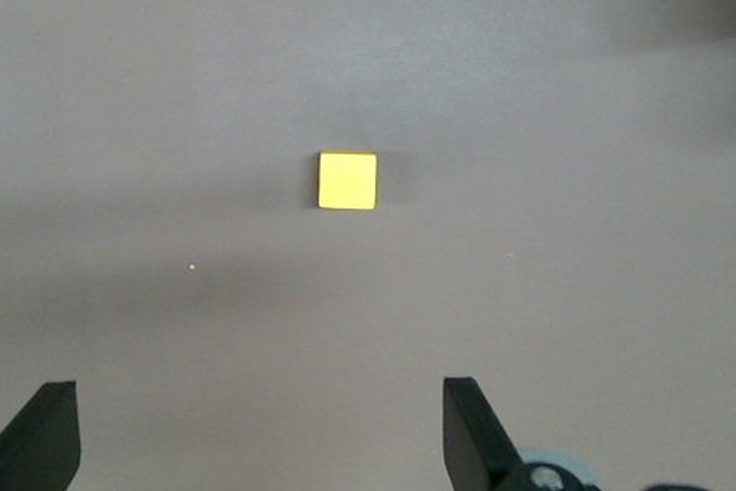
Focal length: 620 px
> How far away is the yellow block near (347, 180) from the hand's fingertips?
Straight-line range from the fingertips to the yellow block near (347, 180): 15.4 inches.
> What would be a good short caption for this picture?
Gripper approaching a lone yellow block
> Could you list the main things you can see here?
A yellow block, a grey surface, black gripper fingers
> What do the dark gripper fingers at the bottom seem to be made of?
They look like they're made of black plastic, though it could be painted metal.
